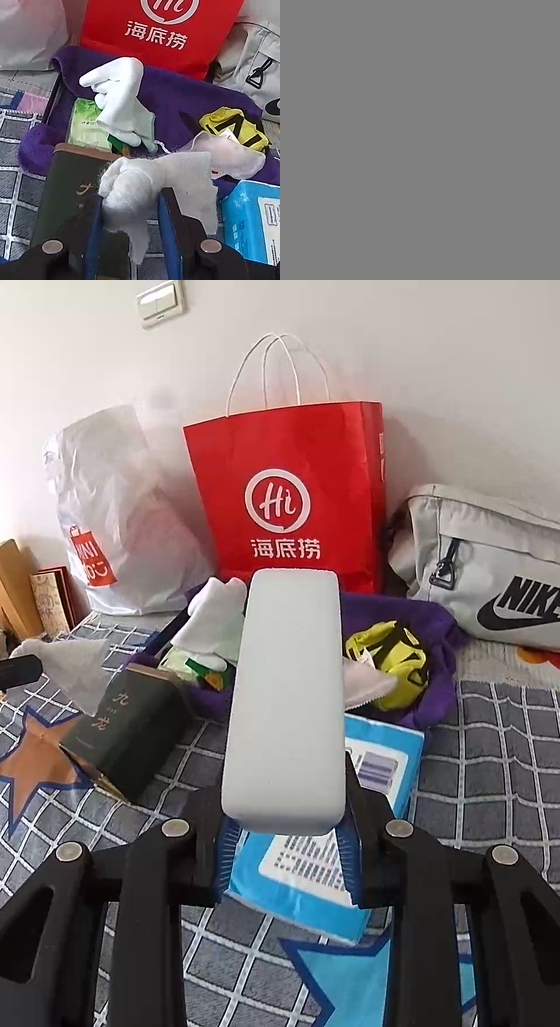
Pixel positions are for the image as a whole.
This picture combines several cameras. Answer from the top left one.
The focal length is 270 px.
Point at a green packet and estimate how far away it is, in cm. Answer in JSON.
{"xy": [86, 126], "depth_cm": 31.1}
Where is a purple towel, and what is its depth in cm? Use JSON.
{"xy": [178, 95], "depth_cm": 44.9}
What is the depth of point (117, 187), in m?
0.112
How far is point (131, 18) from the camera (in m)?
0.379
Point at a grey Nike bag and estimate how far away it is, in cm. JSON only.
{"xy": [279, 86], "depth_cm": 44.8}
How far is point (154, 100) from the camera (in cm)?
42.8
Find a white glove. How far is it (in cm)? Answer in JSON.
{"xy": [121, 95], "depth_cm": 29.7}
